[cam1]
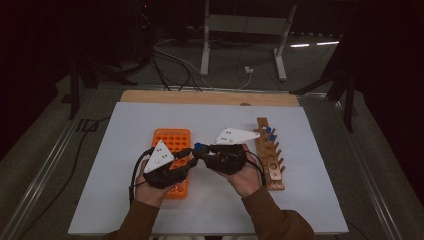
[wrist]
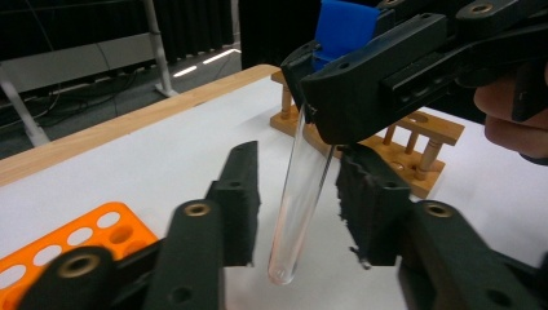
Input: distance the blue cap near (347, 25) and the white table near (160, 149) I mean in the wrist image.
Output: 0.361 m
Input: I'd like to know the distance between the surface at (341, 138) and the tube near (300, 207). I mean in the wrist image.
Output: About 0.031 m apart.
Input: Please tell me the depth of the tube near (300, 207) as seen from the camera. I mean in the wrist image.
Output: That's 0.100 m.
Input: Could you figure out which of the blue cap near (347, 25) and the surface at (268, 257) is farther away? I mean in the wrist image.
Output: The surface at (268, 257) is further away.
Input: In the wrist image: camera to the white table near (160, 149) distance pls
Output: I'd estimate 0.390 m.
